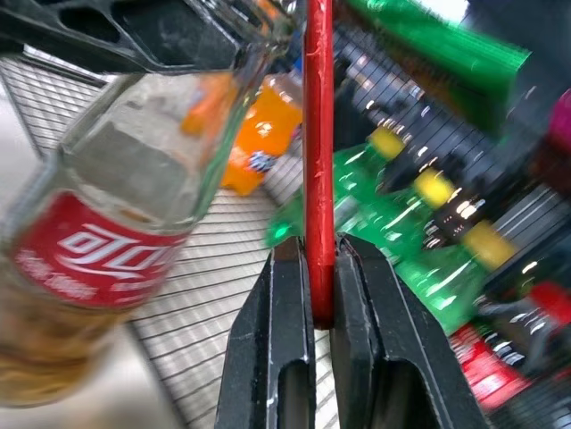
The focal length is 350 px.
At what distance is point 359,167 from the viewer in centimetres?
31.8

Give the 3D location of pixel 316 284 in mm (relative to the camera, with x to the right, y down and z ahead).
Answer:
(8, 16, 81)

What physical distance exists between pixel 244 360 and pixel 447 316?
8.59 inches

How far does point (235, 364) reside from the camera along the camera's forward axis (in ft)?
0.197

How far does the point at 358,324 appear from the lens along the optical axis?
0.065 m

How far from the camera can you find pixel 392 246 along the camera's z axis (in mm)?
280

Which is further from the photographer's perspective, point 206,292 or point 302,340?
point 206,292

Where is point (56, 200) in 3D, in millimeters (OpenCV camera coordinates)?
(-63, -4, 98)

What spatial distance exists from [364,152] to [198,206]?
0.778 ft

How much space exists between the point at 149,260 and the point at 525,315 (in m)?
0.265

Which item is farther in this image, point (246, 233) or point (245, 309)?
point (246, 233)

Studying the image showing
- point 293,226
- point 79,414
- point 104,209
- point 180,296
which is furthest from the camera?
point 293,226

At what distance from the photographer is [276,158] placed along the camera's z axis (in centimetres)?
39.0

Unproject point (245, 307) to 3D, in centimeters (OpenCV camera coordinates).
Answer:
(-0.7, 1.8, 6.9)

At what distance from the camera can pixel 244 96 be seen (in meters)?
0.096

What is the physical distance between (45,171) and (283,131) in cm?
28.3

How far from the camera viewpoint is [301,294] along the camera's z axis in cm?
7.0

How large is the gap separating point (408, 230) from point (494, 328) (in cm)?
9.5

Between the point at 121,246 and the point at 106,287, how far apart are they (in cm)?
1.7

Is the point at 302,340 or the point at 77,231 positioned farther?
the point at 77,231

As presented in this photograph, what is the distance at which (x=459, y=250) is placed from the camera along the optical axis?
266mm

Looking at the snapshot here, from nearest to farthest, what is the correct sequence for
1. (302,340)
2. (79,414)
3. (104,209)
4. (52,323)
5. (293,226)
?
(302,340) → (104,209) → (52,323) → (79,414) → (293,226)

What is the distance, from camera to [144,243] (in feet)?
0.348
